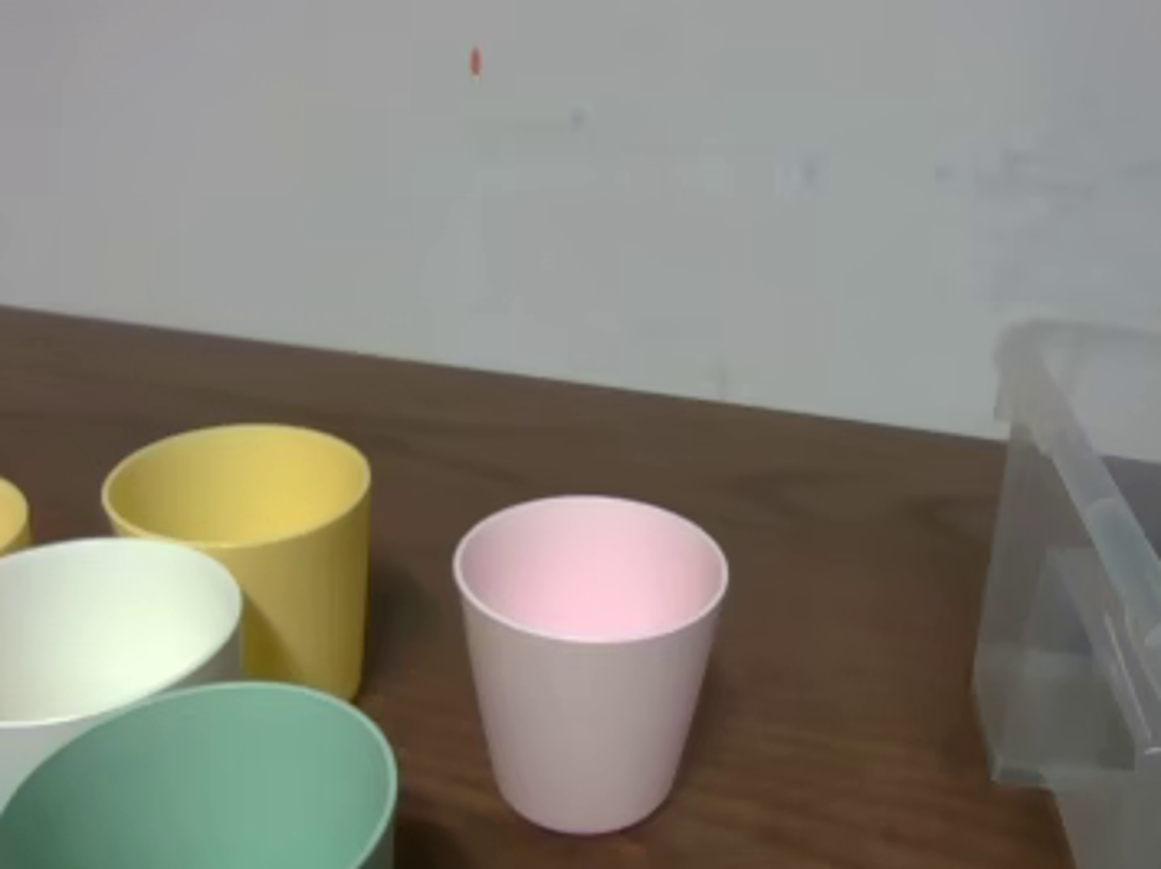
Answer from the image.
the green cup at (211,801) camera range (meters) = 0.25
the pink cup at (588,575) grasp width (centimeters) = 7
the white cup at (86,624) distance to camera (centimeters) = 29
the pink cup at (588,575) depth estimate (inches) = 13
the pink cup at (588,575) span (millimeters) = 103
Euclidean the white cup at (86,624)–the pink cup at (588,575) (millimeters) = 142
